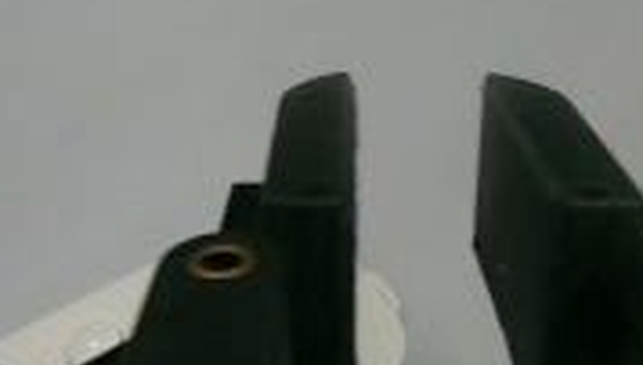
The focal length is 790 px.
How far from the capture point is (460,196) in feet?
0.929

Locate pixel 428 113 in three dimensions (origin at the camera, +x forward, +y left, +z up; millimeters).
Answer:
(310, -43, 27)

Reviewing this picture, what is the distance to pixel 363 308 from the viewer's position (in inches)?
8.67

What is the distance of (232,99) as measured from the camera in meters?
0.317

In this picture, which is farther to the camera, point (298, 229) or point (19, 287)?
point (19, 287)

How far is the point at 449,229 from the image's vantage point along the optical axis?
0.900ft

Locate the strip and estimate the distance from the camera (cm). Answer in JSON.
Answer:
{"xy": [377, 337], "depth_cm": 21.5}

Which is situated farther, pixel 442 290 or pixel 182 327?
pixel 442 290

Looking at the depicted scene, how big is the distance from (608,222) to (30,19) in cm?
32.5

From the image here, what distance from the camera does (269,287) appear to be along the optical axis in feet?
0.236

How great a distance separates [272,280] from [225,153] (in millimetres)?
229

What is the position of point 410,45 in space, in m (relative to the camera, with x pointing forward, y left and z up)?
(0.336, -0.038, 0.059)

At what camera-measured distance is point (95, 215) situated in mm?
282

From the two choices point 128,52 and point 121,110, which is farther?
point 128,52

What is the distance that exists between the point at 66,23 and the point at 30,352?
182mm

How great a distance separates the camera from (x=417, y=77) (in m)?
0.323

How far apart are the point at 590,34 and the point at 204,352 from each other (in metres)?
0.313

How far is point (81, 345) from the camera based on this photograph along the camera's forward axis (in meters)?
0.214
